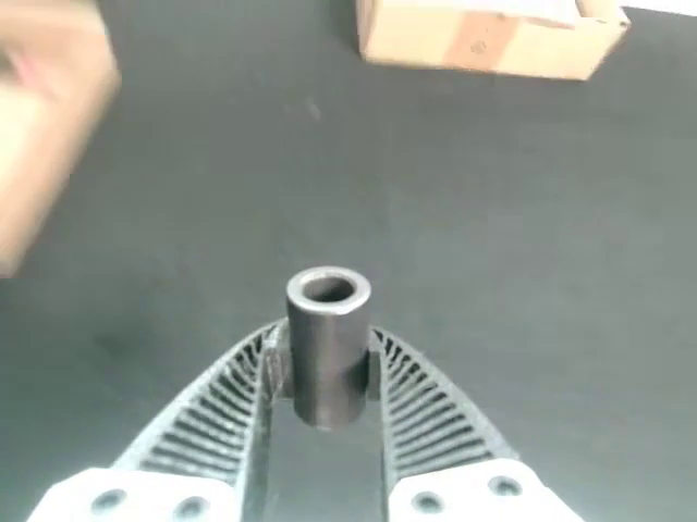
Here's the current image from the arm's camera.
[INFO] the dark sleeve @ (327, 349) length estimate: 4cm
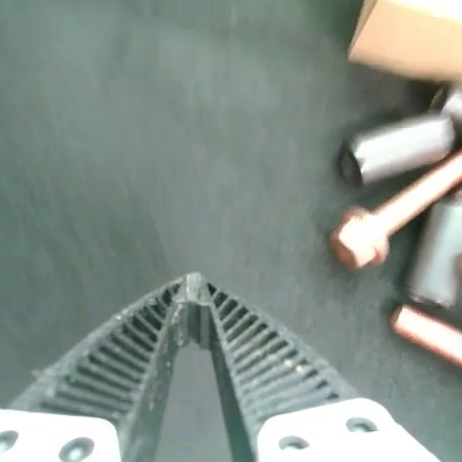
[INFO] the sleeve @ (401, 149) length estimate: 4cm
